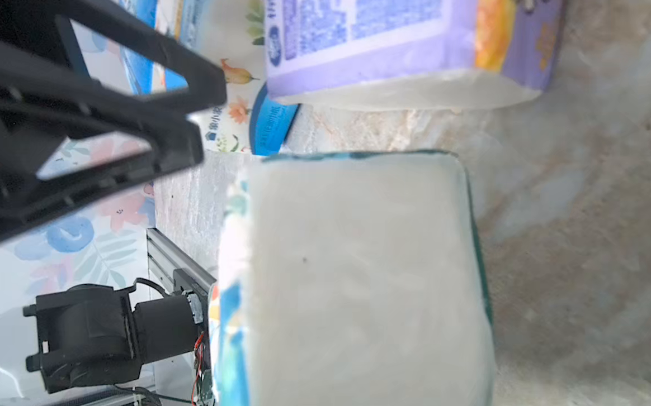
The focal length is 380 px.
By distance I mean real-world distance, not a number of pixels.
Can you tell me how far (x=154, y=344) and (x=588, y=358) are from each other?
419 millimetres

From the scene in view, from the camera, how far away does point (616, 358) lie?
10.6 cm

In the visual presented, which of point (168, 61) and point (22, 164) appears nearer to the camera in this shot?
point (22, 164)

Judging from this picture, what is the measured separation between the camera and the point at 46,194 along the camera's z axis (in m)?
0.140

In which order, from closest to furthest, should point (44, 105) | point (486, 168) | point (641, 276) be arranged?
point (641, 276) → point (44, 105) → point (486, 168)

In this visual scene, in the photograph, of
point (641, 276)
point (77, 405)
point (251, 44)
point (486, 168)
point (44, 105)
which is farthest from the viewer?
point (77, 405)

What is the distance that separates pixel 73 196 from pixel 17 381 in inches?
12.25

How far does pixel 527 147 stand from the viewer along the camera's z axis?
13.0 cm

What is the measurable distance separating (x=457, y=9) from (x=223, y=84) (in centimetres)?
11.0

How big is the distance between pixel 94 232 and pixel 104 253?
0.126 feet

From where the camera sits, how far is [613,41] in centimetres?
10.8

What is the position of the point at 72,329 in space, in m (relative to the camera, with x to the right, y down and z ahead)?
(-0.235, 0.113, 0.373)

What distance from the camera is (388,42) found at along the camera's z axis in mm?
111

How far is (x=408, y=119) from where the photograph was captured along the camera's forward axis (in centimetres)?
17.9

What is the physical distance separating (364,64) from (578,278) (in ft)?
0.315

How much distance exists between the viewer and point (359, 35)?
0.398ft

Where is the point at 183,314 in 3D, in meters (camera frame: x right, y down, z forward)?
(-0.159, 0.120, 0.439)

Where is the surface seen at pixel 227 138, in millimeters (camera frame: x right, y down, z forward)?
(-60, -36, 246)

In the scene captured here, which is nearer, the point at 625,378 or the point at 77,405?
the point at 625,378

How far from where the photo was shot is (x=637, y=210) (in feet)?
0.336

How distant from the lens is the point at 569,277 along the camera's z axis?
0.118 m

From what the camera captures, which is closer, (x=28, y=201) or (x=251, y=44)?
(x=28, y=201)

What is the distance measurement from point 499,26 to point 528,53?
1.9 cm
